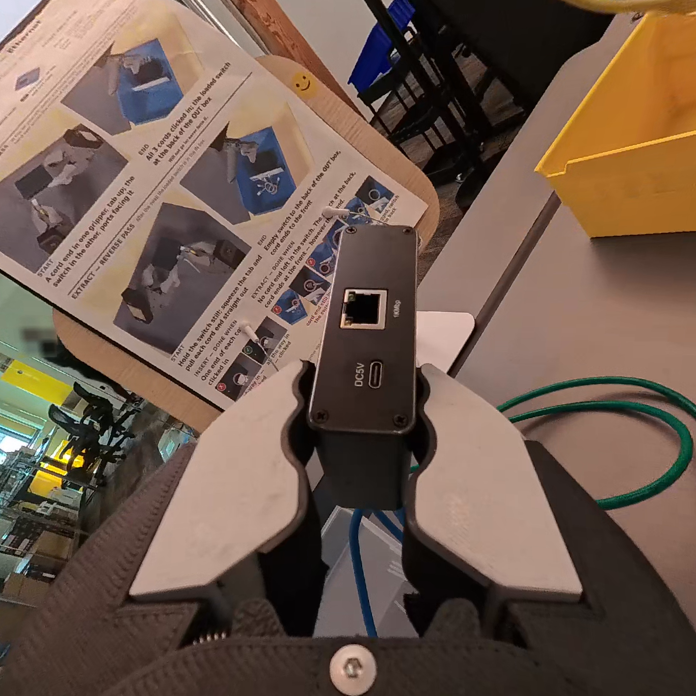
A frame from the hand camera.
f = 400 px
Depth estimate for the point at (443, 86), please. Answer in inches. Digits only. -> 91.5
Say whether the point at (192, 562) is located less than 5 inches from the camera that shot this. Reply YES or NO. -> YES
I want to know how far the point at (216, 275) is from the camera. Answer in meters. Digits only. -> 0.375
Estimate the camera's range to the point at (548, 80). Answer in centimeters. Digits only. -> 88.5
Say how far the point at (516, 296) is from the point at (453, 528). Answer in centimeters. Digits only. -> 44.0
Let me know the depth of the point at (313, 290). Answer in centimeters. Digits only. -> 39.0
